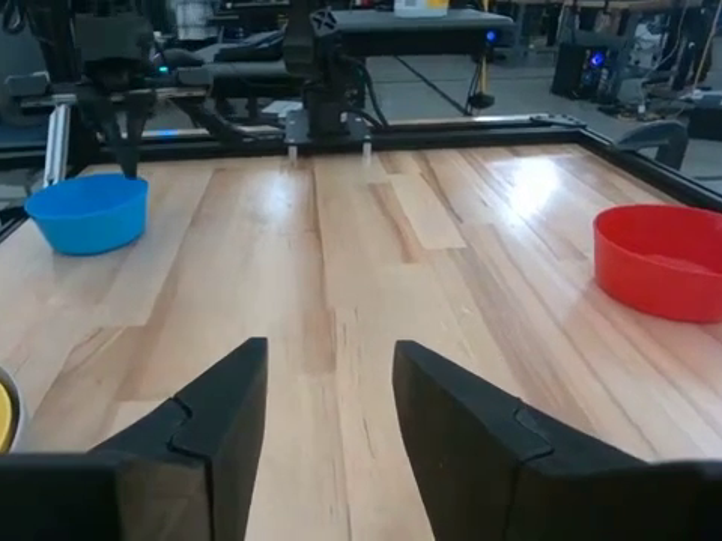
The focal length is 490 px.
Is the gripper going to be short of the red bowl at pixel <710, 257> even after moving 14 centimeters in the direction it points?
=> Yes.
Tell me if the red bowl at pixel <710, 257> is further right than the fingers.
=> Yes.
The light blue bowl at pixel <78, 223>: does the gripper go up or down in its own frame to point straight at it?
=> down
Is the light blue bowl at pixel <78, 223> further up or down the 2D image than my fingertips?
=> Up.
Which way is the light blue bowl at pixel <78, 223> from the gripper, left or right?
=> left
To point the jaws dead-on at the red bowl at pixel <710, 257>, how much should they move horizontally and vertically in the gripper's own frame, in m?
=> 0.319 right, 0.067 down
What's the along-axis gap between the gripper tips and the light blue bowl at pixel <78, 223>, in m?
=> 0.343
